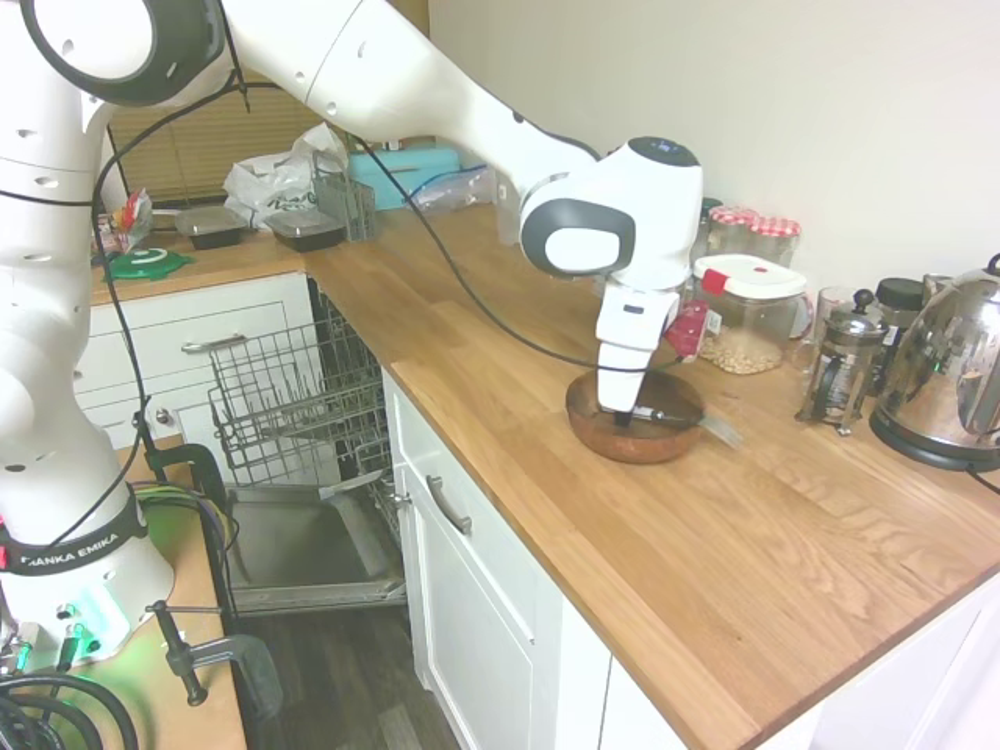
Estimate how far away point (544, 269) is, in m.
0.595
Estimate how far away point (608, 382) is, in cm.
63.0
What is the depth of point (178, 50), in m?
0.425
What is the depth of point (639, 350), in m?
0.613
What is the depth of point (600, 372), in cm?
62.9
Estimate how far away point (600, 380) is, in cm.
63.3
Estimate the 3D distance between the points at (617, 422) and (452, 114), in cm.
40.6
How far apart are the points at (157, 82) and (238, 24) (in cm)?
7.9
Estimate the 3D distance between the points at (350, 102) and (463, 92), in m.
0.132
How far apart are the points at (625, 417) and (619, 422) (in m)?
0.015
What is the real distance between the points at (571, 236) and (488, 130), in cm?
15.5
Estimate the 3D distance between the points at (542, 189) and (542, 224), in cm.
4.1
